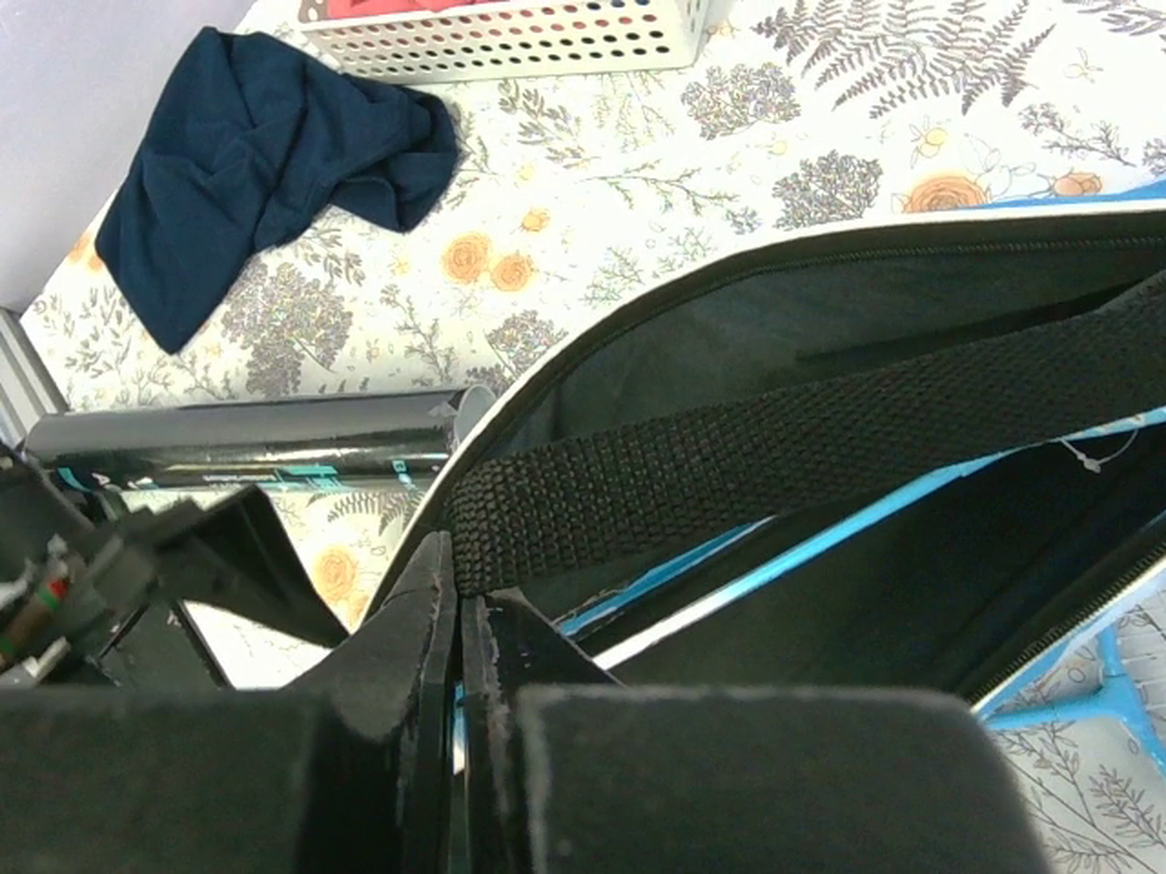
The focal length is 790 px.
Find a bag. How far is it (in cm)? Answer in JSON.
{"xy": [875, 445], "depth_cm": 12.6}
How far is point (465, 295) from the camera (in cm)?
54.4
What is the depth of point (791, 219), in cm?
45.3
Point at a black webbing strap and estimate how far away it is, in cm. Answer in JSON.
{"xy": [605, 496], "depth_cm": 12.3}
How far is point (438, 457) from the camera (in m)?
0.454
